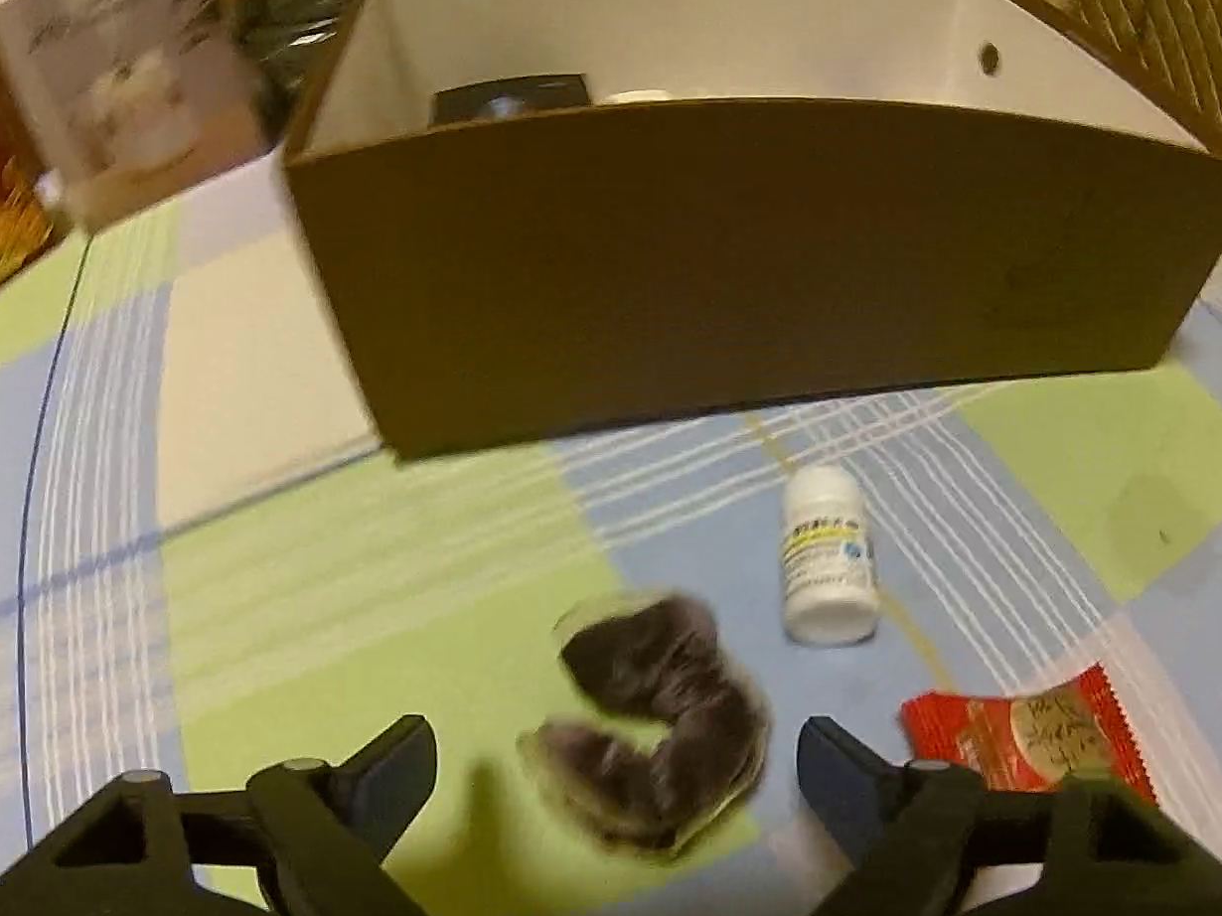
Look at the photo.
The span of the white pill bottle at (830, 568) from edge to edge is 2.6 cm.
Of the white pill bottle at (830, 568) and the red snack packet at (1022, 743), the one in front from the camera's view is the red snack packet.
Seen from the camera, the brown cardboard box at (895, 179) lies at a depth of 18.1 cm.
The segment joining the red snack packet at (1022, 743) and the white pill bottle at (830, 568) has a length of 7.0 cm.
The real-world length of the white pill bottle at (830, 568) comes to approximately 5.3 cm.
